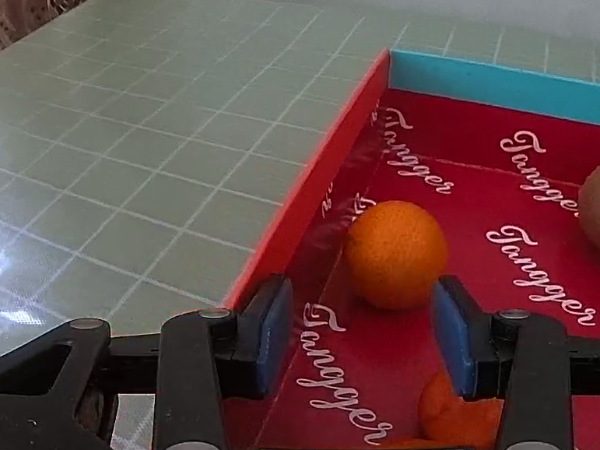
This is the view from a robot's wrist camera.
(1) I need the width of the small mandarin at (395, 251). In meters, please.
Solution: My estimate is 0.036 meters.
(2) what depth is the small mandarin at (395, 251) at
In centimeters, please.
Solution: About 19.9 centimeters from the camera.
